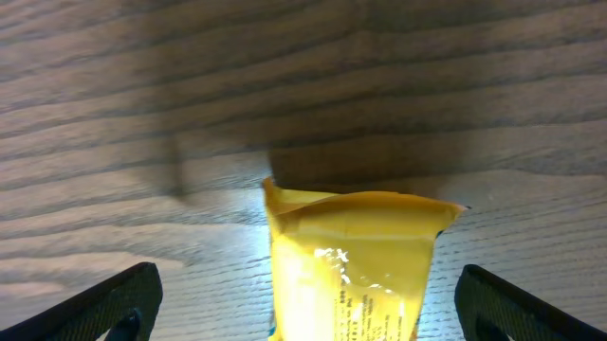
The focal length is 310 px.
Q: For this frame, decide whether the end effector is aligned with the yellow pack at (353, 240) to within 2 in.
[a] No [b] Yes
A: b
